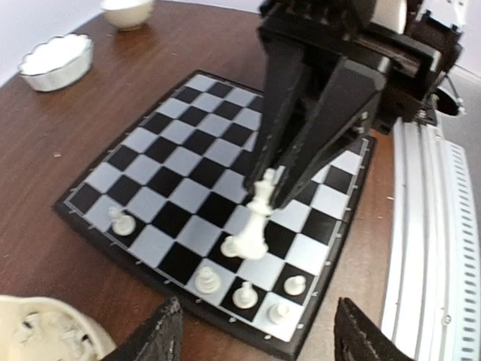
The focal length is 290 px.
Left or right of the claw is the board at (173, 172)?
left

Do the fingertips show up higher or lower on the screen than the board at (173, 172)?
lower

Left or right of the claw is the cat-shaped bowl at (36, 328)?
left

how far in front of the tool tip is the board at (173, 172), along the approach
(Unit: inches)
8

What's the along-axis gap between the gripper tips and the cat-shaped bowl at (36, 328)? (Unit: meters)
0.03

